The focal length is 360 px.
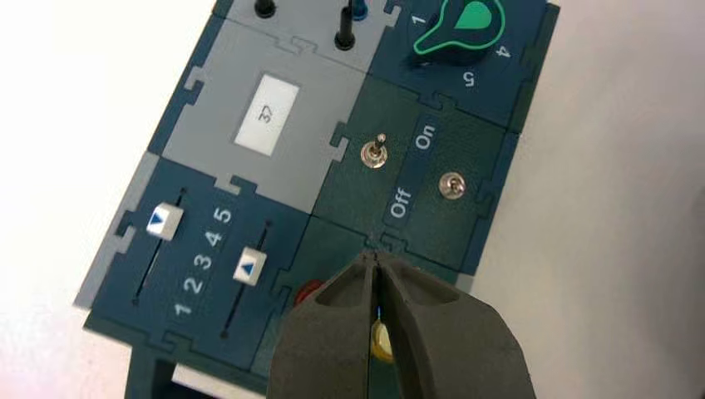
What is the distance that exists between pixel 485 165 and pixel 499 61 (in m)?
0.072

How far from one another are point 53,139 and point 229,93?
14.3cm

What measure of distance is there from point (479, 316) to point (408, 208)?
150mm

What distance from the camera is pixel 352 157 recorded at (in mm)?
231

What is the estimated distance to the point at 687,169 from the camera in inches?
13.38

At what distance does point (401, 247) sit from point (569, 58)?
10.61 inches

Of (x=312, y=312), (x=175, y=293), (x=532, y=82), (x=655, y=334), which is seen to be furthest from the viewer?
(x=655, y=334)

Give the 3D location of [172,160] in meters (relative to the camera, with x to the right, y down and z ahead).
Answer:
(-0.111, -0.026, 0.223)

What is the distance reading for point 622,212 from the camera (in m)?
0.330

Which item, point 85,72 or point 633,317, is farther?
point 633,317

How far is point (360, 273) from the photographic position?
11.1 centimetres

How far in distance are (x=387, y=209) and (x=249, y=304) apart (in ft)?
0.336

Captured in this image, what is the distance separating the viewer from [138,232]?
216 millimetres

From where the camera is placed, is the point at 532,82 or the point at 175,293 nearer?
the point at 175,293

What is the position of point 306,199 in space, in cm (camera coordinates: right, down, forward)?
(-2.8, -0.2, 22.6)

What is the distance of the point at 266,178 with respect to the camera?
22.6cm

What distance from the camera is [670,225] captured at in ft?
1.092

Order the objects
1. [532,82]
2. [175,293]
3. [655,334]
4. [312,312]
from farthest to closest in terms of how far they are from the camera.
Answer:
[655,334], [532,82], [175,293], [312,312]

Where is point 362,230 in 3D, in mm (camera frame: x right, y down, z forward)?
(7, 18, 226)

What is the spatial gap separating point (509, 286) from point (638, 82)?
238mm

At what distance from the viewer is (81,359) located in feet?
0.801

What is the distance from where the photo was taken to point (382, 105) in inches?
9.28

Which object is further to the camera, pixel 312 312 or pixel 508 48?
pixel 508 48
